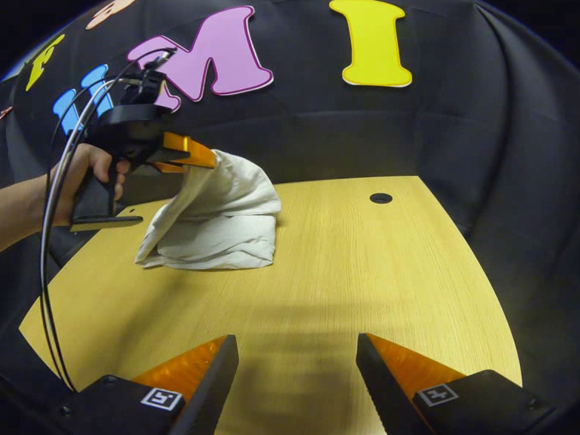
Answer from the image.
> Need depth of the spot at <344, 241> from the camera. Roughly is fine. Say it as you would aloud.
forty-two centimetres
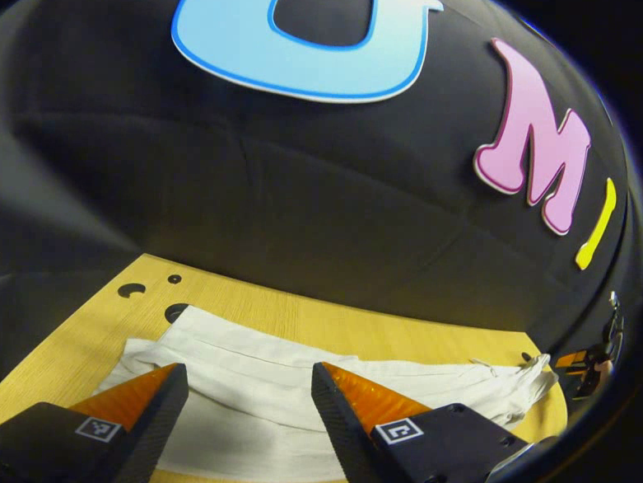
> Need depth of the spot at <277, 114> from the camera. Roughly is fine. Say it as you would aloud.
twenty-five centimetres
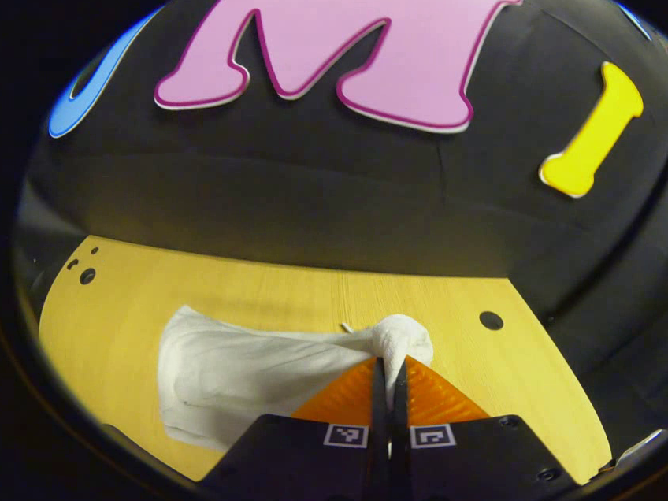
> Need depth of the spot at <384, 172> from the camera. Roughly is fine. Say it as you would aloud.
twenty-seven centimetres
